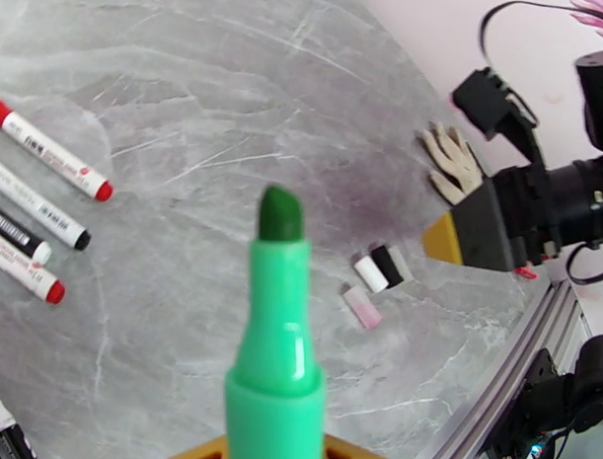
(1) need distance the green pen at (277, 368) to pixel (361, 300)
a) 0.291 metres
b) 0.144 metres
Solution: a
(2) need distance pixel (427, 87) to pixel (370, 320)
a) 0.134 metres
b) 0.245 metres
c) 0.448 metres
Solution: c
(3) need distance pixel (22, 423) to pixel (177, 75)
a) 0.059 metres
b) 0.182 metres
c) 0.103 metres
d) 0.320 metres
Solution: d
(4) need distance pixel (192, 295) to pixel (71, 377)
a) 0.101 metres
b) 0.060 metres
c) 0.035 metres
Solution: a
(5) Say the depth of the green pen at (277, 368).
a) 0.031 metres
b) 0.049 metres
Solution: b
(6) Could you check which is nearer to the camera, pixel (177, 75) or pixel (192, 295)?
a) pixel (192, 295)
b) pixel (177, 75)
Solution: a
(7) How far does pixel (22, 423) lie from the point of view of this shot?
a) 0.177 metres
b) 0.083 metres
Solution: a
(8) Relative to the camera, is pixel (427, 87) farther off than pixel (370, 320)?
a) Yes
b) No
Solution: a
